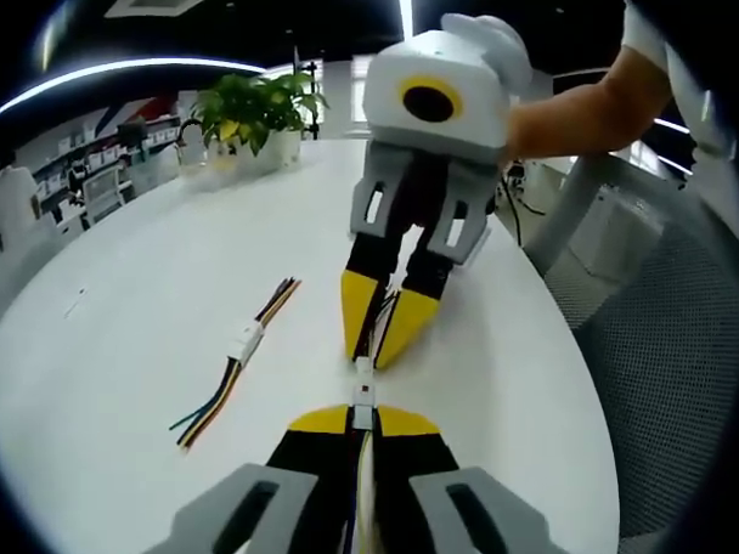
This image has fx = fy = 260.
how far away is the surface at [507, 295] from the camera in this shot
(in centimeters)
21.1 centimeters

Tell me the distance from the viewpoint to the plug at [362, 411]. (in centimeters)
11.8 centimeters

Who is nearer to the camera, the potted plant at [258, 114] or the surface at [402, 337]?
The surface at [402, 337]

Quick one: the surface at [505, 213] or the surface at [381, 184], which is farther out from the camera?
The surface at [505, 213]

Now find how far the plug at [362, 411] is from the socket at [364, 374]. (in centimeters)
2.3 centimeters

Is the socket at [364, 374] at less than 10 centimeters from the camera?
Nope

